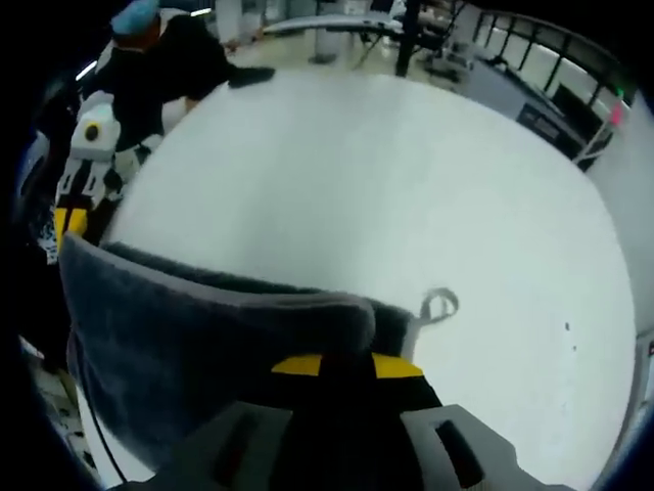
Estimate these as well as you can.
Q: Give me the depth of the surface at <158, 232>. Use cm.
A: 15.8cm
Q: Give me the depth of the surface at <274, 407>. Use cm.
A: 5.9cm
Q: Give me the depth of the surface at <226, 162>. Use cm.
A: 19.6cm
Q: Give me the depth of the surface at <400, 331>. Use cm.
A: 12.2cm
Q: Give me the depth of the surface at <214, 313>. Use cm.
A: 12.5cm
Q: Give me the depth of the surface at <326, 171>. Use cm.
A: 19.1cm
